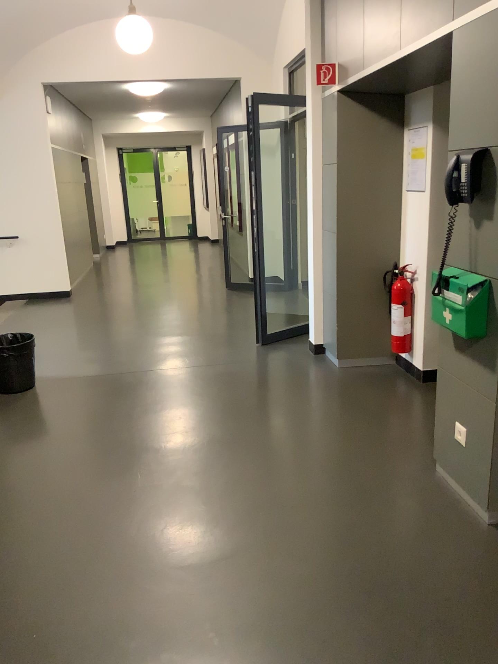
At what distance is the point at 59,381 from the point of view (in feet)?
14.4

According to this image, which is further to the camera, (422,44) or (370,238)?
(370,238)

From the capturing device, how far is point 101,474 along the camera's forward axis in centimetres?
297

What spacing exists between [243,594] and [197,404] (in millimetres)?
1852

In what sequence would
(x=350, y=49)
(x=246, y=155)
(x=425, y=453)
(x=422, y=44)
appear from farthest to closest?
(x=246, y=155) → (x=350, y=49) → (x=425, y=453) → (x=422, y=44)

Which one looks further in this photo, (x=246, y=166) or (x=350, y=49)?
(x=246, y=166)

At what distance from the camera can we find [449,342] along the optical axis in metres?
2.48

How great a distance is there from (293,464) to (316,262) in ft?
6.54

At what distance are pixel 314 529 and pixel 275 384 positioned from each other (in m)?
1.81

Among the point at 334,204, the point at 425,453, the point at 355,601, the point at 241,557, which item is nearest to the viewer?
the point at 355,601

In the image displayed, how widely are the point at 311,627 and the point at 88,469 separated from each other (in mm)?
1585

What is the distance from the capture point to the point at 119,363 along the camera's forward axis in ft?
15.7

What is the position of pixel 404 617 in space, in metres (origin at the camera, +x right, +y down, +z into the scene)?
(0.55, 1.03, 1.94)

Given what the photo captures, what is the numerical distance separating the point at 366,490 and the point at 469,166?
1571 mm

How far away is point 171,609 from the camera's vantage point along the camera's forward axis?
6.63 feet

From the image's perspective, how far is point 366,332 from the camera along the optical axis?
441 cm

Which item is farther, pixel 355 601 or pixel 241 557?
pixel 241 557

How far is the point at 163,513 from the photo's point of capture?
259 centimetres

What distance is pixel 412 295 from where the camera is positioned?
162 inches

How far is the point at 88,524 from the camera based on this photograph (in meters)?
2.54

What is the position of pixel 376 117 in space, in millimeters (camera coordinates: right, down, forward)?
(927, -1503, 3986)

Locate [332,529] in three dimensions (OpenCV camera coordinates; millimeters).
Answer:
(372, 903, 2436)

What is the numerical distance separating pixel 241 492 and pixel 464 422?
1114 millimetres
